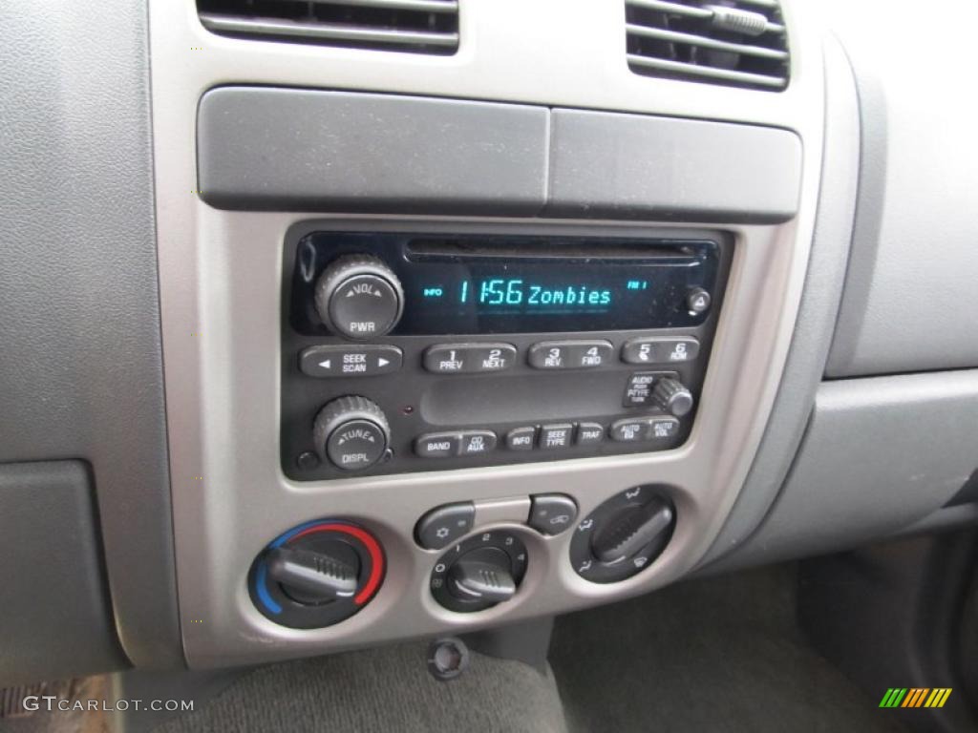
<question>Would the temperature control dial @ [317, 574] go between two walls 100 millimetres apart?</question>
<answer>yes</answer>
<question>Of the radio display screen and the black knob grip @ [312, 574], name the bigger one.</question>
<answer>the radio display screen</answer>
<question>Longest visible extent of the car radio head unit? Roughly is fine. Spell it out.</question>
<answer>one hundred eighty millimetres</answer>
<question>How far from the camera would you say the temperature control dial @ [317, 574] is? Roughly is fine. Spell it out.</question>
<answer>five hundred eight millimetres</answer>
